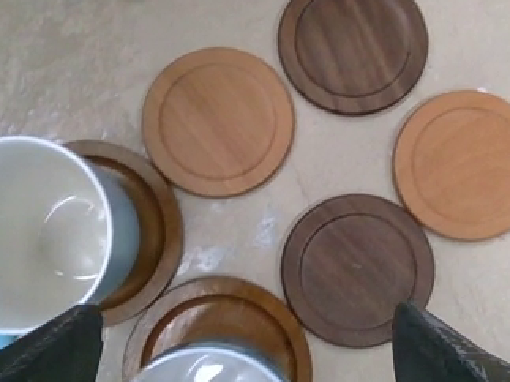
The dark coaster near (354, 37) is the target; the vertical direction the orange coaster near (217, 116) needs to travel in the image is up.
To place the orange coaster near (217, 116) at the dark coaster near (354, 37), the robot would have to move it horizontally to the right in the image.
